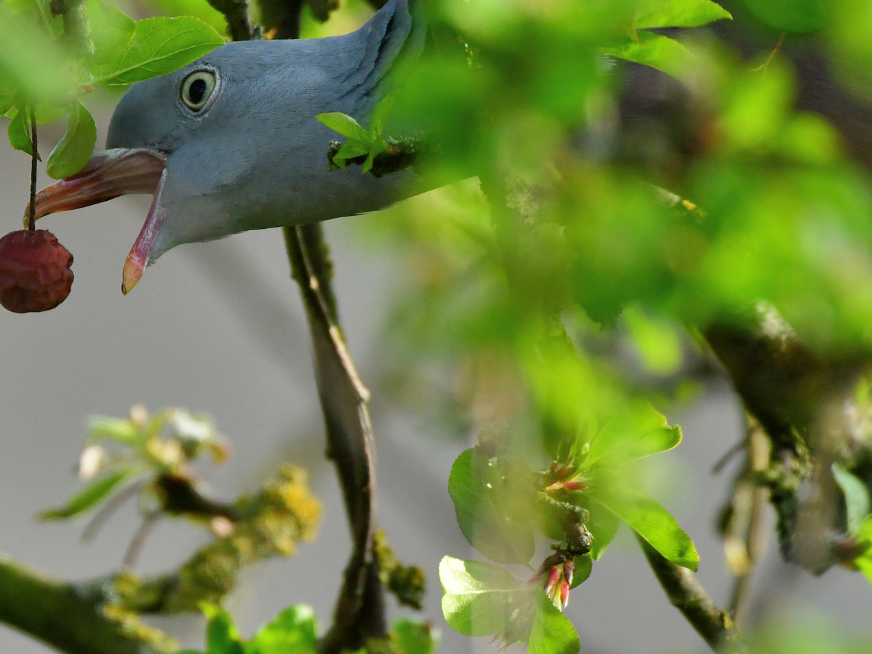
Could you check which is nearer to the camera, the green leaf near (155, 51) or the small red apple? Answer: The green leaf.
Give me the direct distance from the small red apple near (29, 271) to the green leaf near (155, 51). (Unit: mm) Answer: 63 millimetres.
